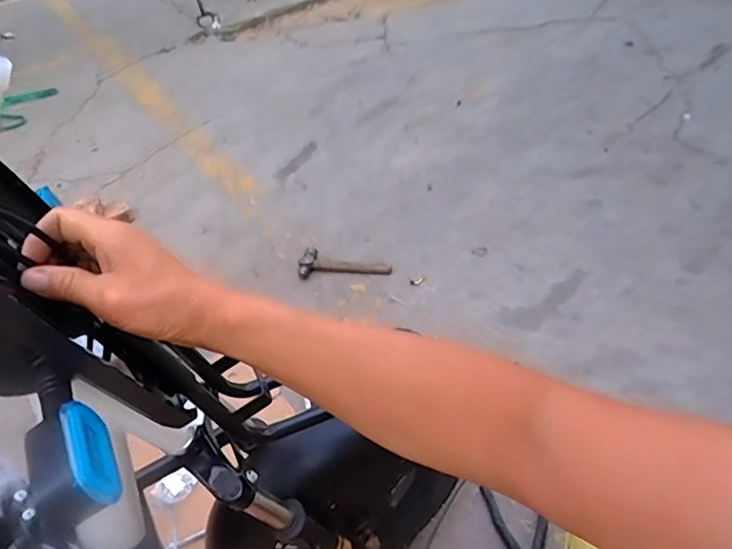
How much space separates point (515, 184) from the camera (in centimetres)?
161.4

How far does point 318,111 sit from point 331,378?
5.908 feet

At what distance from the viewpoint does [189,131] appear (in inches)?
82.75

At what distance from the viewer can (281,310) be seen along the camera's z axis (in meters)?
0.347

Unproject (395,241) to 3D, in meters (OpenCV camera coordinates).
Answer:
(0.080, -0.094, 1.464)

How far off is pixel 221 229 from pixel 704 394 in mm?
1247

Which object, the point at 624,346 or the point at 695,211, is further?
the point at 695,211

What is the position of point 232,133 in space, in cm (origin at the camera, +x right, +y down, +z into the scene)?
(-52.0, -55.1, 199.0)

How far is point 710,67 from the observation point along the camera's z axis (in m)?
2.232

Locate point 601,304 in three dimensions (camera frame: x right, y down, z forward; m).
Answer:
(0.536, 0.069, 1.217)

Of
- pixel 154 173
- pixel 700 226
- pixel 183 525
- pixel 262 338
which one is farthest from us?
pixel 154 173

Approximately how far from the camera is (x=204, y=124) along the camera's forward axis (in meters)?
2.108

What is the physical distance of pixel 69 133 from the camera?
2.130m

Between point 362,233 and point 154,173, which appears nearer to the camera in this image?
point 362,233

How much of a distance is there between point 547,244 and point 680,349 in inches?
15.96

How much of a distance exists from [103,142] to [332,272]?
4.373 feet

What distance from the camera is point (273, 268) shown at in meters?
1.391

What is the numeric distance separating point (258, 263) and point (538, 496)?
3.884 ft

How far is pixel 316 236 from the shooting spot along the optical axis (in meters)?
1.484

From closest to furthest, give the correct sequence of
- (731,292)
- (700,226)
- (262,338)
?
(262,338) < (731,292) < (700,226)

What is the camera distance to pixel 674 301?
47.77 inches

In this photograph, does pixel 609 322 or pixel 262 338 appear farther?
pixel 609 322

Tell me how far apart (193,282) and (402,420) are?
0.165m
